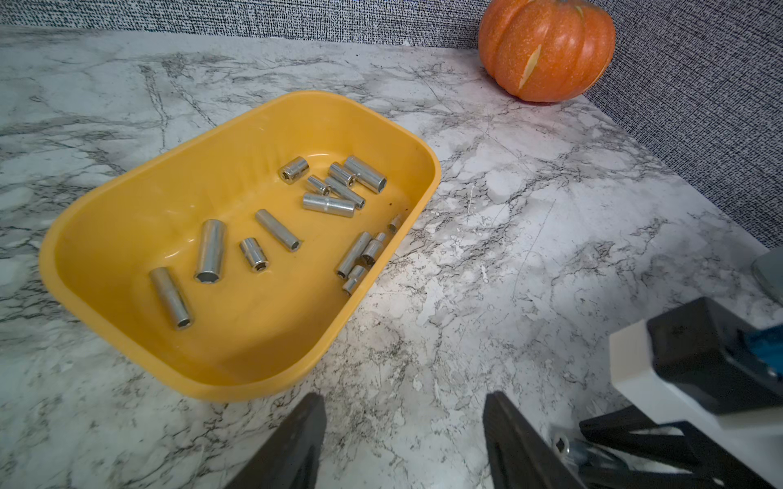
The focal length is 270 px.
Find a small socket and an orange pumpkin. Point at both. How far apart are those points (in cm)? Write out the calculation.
Small socket: at (297, 167), depth ≈ 26.5 cm
Orange pumpkin: at (545, 41), depth ≈ 39.5 cm
Offset in the image plane ≈ 37.0 cm
Depth offset = 39.5 - 26.5 = 13.0 cm
Total distance = sqrt(offset in the image plane^2 + depth offset^2) = sqrt(37.0^2 + 13.0^2) = 39.2 cm
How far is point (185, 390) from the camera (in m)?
0.117
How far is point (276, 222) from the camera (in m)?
0.231
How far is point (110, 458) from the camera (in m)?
0.144
